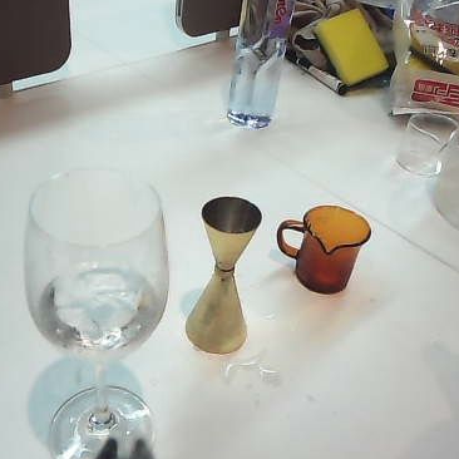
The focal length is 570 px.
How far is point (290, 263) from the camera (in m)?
0.554
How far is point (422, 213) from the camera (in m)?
0.631
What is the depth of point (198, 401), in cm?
42.8
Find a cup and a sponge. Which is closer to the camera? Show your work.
Cup: at (335, 231), depth ≈ 52.3 cm
Sponge: at (346, 36), depth ≈ 84.5 cm
Comparison: 52.3 < 84.5
Answer: cup
